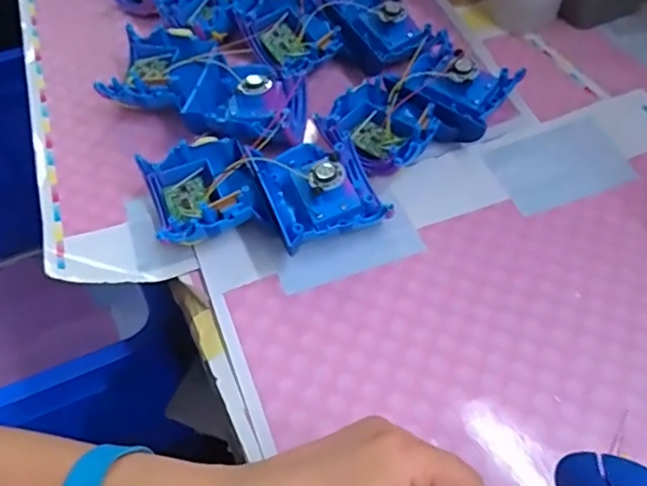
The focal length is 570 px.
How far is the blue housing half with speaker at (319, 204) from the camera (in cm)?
42.3
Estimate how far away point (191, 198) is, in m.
0.401
